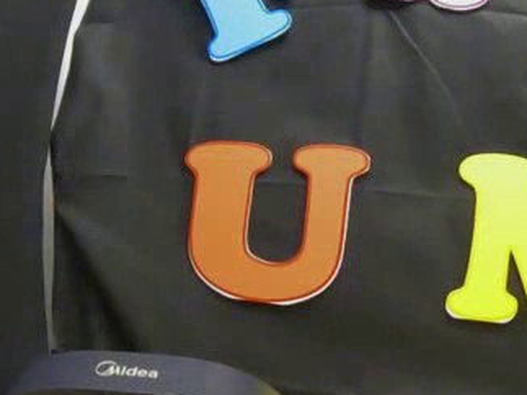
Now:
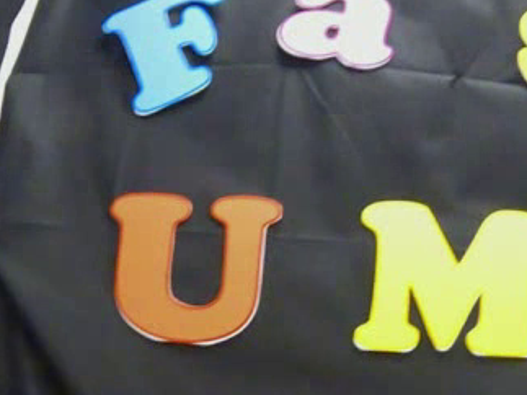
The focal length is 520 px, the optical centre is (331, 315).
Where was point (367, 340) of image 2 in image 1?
[461, 307]
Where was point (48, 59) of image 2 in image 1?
[117, 9]
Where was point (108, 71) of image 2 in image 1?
[180, 17]
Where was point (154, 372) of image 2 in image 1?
[228, 334]
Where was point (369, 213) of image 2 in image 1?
[467, 166]
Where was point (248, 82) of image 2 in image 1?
[332, 25]
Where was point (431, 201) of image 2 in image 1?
out of view
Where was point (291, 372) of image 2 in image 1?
[375, 339]
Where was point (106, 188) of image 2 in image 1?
[181, 137]
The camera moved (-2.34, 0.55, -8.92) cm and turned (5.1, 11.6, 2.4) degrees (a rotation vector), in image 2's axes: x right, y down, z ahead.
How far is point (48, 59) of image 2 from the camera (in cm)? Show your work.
Match in image 1: (117, 9)
Lens distortion: too large to triangulate
Estimated depth ≈ 87.2 cm
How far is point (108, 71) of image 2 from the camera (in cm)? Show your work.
Match in image 1: (180, 17)
Lens distortion: too large to triangulate
Estimated depth ≈ 89.5 cm
